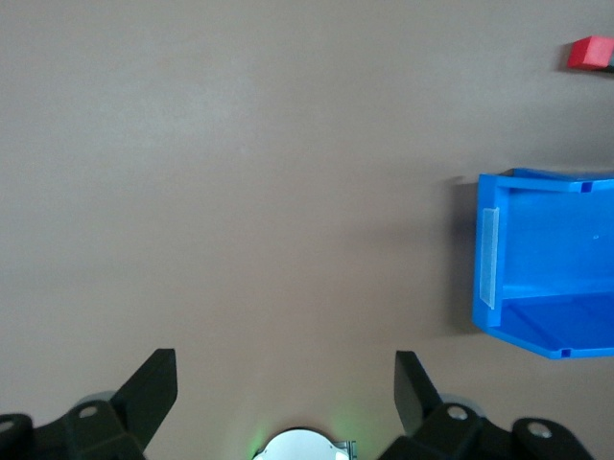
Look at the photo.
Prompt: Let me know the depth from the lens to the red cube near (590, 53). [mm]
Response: It's roughly 506mm from the lens.

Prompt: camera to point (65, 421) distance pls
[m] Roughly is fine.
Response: Approximately 0.10m.

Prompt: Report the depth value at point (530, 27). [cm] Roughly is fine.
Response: Depth: 53cm.

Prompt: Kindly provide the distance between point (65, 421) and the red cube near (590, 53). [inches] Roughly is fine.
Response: It comes to 27in.

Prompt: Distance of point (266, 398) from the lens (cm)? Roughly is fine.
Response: It's about 69cm away.

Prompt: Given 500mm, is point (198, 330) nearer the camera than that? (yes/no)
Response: no

